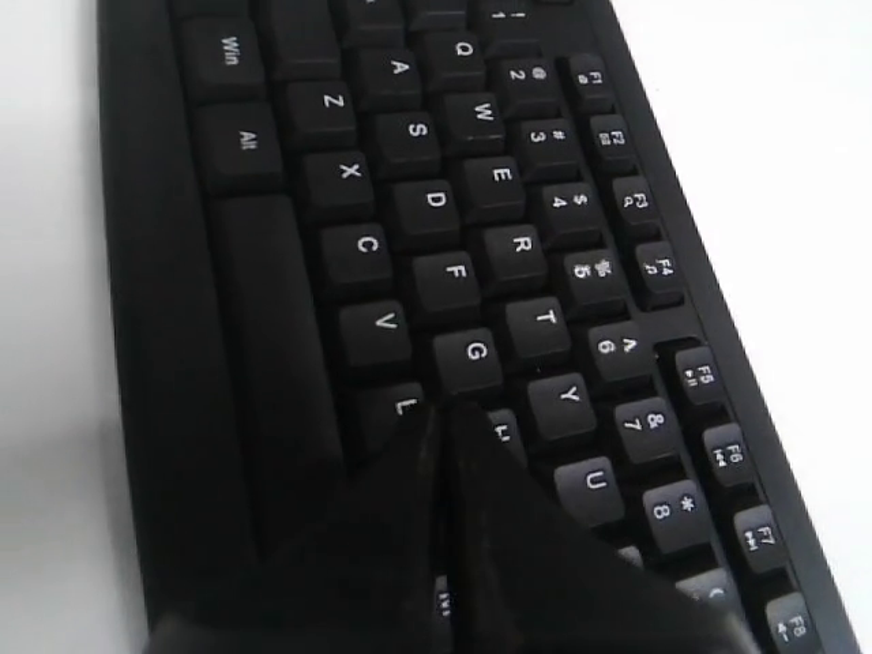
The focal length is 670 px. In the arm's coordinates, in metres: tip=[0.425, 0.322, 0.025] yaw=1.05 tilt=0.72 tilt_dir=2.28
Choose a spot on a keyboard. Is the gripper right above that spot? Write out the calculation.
Keyboard: pixel (383, 207)
Where the gripper would land: (415, 491)
Gap right in the image ≈ -0.008 m
Gap up in the image ≈ 0.064 m
Image right, in the arm's axes = (cos(yaw), sin(yaw)) = (cos(1.05), sin(1.05)) = (0.498, 0.867)
Image up, in the arm's axes = (-sin(yaw), cos(yaw)) = (-0.867, 0.498)
Move = gap right × image right + gap up × image up = -0.008 × (0.498, 0.867) + 0.064 × (-0.867, 0.498) = (-0.059, 0.025) m
Target = tip + move = (0.425, 0.322) + (-0.059, 0.025) = (0.366, 0.347) m
Length of the move = √((-0.059)² + 0.025²) = 0.064 m
Lined up (within 0.02 m)? 0.064 ≥ 0.02, so no
